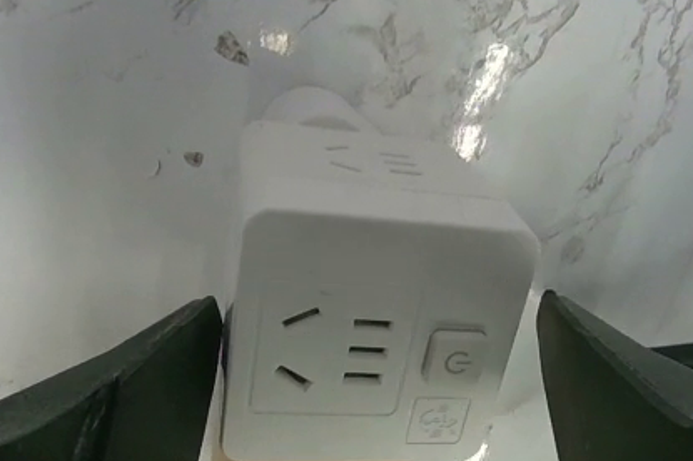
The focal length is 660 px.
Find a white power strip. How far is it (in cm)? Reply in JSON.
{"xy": [386, 266], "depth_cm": 12.2}
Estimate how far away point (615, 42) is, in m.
0.241
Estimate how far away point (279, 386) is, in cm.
12.4
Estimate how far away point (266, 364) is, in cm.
12.2
